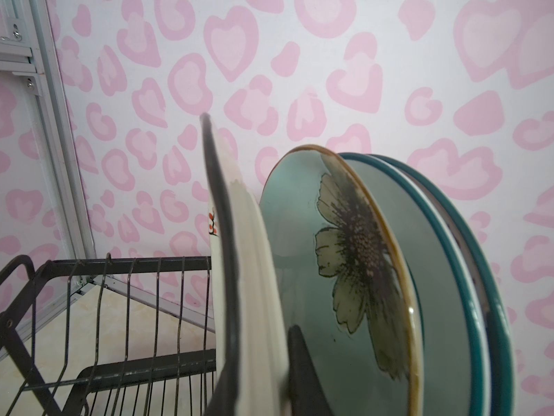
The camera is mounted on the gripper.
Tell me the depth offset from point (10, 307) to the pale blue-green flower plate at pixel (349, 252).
My estimate is -41 mm.
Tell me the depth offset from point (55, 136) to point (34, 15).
My estimate is -60 mm.
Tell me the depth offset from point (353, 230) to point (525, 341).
My estimate is 236 mm.
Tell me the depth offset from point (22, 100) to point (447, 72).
My estimate is -75 mm.
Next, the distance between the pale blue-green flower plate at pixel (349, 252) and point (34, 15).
About 507 mm, straight-line.
